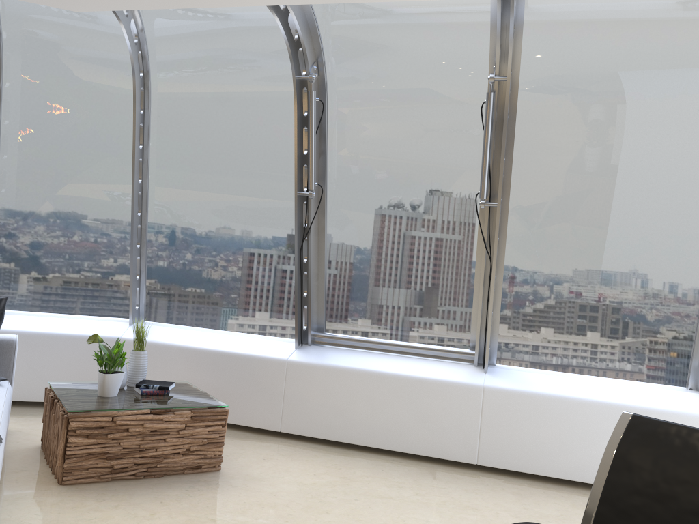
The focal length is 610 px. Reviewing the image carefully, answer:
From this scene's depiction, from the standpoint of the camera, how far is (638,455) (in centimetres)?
182

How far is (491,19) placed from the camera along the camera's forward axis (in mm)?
4066

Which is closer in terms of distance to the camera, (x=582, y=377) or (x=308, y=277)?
(x=582, y=377)

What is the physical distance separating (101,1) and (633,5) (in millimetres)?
3343

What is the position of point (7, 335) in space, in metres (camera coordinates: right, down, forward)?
(-2.43, 0.52, 4.29)

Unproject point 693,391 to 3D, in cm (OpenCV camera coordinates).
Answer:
(251, 95, 441)

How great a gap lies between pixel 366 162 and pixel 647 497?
3.51 m

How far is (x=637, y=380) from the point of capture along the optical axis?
465 centimetres

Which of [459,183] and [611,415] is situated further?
[459,183]

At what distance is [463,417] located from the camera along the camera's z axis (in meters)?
4.46

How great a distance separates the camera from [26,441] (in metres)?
4.12

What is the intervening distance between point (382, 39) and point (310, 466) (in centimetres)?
309

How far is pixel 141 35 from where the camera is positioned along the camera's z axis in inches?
191

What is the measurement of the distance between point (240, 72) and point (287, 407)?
2.72 m

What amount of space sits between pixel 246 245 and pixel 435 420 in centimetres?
218

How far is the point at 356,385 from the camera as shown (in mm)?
4676

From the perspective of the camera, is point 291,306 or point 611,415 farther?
point 291,306

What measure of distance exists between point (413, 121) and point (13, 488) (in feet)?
11.7

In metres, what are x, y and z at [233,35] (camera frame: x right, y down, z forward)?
(-0.90, -1.75, 4.69)

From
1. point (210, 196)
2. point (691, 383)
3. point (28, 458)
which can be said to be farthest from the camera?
point (210, 196)

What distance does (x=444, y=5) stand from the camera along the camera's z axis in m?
4.07

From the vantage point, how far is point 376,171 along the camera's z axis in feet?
15.9

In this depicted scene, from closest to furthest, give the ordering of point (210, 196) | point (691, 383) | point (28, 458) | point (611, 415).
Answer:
point (28, 458), point (611, 415), point (691, 383), point (210, 196)
